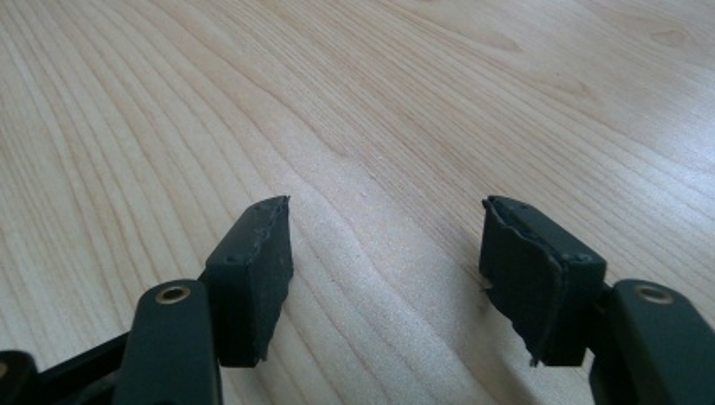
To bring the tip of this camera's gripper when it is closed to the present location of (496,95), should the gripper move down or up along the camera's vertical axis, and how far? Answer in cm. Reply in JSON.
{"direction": "up", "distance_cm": 4.9}

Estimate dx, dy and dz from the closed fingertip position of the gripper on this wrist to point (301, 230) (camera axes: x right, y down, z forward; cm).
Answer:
(-2.6, 0.2, 0.2)

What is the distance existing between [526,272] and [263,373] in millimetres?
68

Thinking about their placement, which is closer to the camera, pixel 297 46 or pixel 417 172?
pixel 417 172

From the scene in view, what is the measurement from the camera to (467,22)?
6.64 inches

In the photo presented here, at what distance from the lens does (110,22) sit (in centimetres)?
17.0

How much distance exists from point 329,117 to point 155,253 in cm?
7.5

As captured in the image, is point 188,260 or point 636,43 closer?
point 188,260

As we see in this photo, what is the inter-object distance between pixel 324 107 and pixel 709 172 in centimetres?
13.7

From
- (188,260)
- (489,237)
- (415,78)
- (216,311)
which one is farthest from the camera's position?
(415,78)

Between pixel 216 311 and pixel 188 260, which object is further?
pixel 188 260

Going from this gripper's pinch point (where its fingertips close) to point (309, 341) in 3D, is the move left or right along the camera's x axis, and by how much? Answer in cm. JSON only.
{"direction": "left", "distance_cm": 2.1}

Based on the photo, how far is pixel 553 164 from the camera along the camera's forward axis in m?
0.127

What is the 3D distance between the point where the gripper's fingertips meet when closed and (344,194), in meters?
0.018

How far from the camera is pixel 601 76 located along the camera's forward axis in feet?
0.492

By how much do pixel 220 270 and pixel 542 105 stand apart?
5.25 inches

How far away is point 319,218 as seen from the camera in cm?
11.7

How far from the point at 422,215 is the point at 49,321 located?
0.111 meters

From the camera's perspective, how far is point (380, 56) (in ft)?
0.514

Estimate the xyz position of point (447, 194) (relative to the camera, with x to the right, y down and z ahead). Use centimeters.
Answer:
(3.0, -0.2, 12.1)

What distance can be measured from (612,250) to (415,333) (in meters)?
0.066

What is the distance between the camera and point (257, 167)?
5.00 inches

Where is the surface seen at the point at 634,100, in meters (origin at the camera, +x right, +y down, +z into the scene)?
(0.109, -0.040, 0.143)

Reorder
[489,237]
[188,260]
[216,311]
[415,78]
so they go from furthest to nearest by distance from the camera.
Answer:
[415,78] > [188,260] > [489,237] > [216,311]

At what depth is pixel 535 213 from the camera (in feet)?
0.270

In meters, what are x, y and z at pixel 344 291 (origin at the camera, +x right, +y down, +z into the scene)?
(-0.003, 0.025, 0.105)

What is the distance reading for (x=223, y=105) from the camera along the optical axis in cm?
14.2
